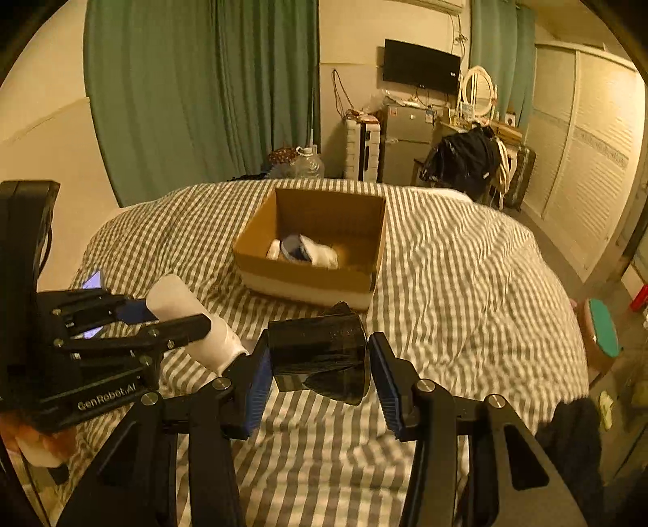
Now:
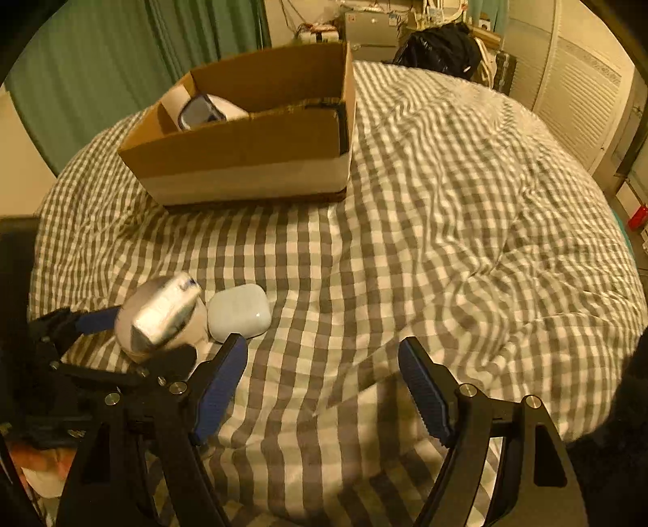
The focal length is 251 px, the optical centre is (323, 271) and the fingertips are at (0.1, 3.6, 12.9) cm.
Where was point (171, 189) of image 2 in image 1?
[262, 284]
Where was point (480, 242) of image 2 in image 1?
[445, 345]
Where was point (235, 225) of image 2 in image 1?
[301, 317]
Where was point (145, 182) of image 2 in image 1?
[245, 274]
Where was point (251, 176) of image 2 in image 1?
[316, 293]
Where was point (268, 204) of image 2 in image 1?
[322, 309]
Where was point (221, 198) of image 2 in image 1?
[292, 298]
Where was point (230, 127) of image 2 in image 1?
[314, 269]
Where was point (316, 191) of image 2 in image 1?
[352, 307]
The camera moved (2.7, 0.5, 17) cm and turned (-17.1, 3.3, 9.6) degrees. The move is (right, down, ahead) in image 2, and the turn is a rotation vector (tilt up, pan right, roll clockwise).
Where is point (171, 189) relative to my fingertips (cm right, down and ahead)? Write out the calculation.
Match in image 1: (262, 284)
Lens distortion: too large to triangulate
Depth by eye ≈ 20.5 cm
Right of the camera ≈ -15.1 cm
Down from the camera ≈ -8.2 cm
Offset = (right, down, depth) − fingertips = (-15.1, -8.2, 20.5) − (0.1, 3.6, 12.9) = (-15.2, -11.8, 7.6) cm
Would the fingertips close on that exact spot? no
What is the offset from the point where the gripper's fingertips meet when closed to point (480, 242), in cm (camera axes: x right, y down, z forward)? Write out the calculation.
Match in image 1: (445, 345)
Lens distortion: noticeable, but triangulation still works here
Without the rotation = (445, 345) rotated by (17.1, -3.3, -9.6) degrees = (428, 249)
Shift in x = 428 − 480 = -52 px
Pixels from centre = 428 − 323 = 105 px
Depth = (focal length × move right − pixels from centre × move ahead) / shift = (251 × 2.7 − 105 × 17) / (-52) = (677.7 − 1785) / (-52) = -1107.3 / (-52) = 21.3 cm
Right of the camera ≈ 15.7 cm
Down from the camera ≈ -2.9 cm
Offset = (right, down, depth) − fingertips = (15.7, -2.9, 21.3) − (0.1, 3.6, 12.9) = (15.6, -6.5, 8.4) cm
Would the fingertips close on that exact spot? no
